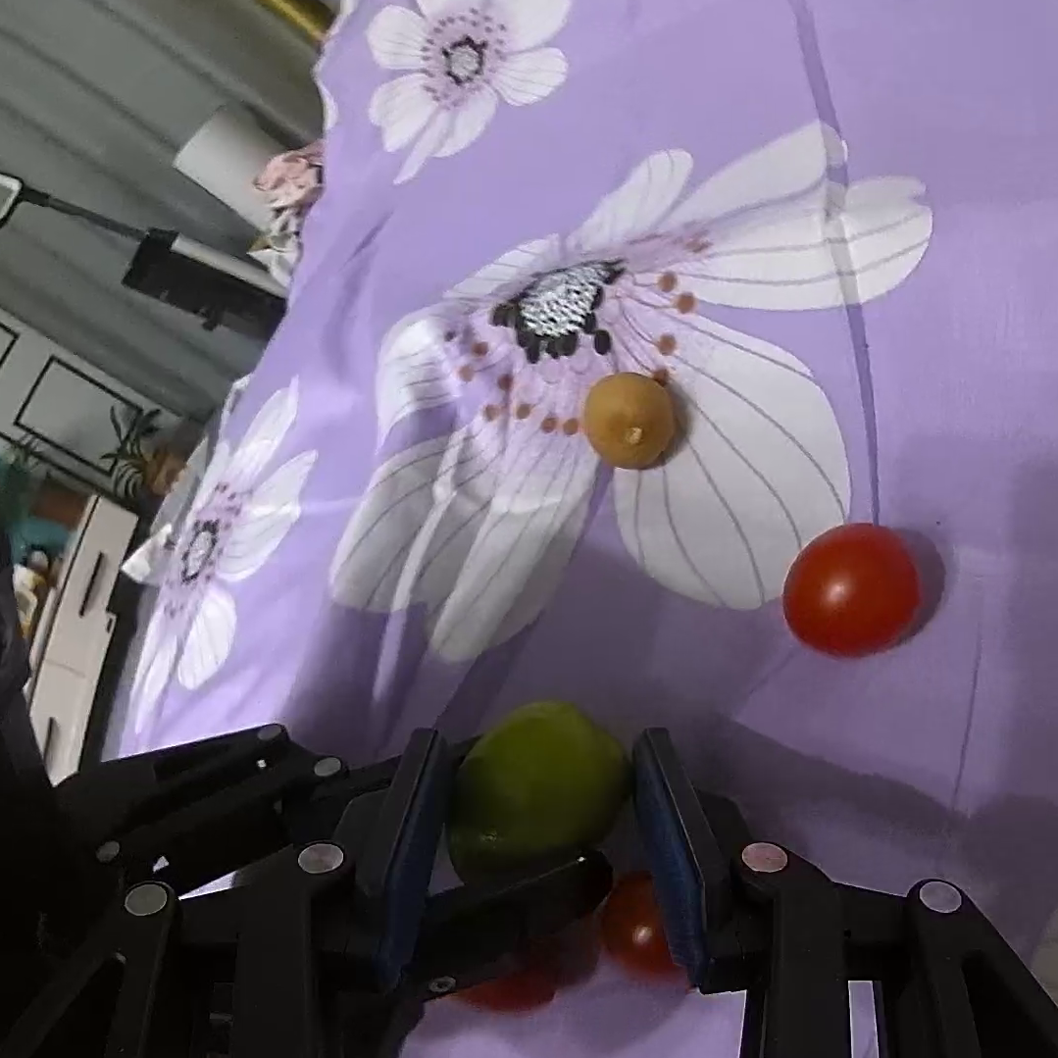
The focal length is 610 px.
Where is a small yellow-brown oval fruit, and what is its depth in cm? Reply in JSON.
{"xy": [629, 414], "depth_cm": 15.8}
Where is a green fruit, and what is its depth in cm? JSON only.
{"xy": [546, 781], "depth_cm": 10.8}
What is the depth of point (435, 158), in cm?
41.7
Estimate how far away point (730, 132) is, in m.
0.209
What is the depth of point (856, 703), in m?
0.112
